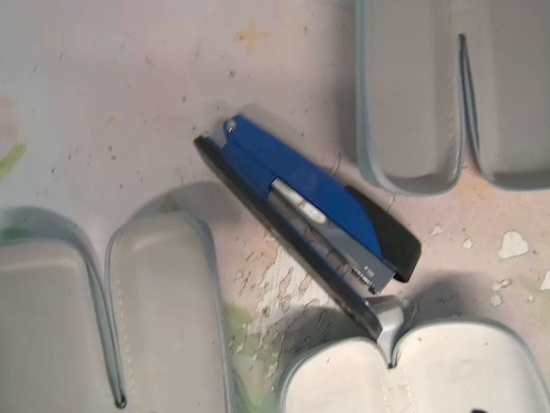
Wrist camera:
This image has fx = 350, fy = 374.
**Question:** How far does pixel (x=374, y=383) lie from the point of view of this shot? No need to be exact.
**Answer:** 23 cm.

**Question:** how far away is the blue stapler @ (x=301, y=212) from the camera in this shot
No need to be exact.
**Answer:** 22 cm.

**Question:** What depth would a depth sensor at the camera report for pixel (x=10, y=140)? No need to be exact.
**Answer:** 27 cm.

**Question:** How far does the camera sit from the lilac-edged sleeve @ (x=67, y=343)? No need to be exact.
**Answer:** 25 cm.

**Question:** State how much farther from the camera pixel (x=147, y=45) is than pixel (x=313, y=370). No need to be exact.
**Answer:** 5 cm.

